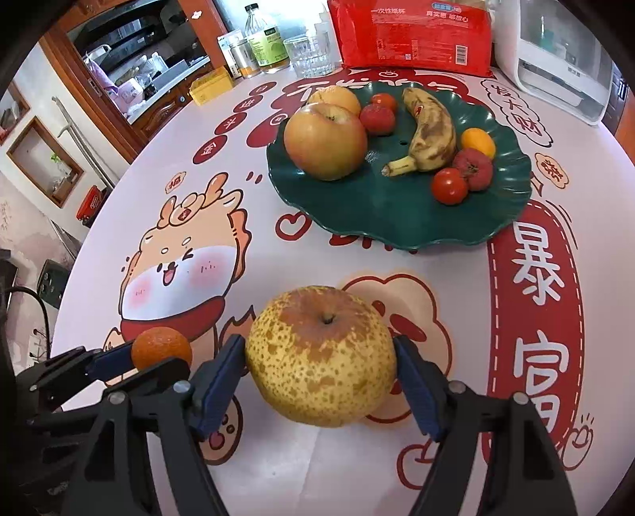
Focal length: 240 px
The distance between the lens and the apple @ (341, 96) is 17.9cm.
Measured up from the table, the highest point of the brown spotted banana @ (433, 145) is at 4.1cm.
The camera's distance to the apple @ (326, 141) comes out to 15.0cm.
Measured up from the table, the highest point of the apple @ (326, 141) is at 6.1cm.
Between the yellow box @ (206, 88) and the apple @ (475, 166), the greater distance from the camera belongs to the yellow box.
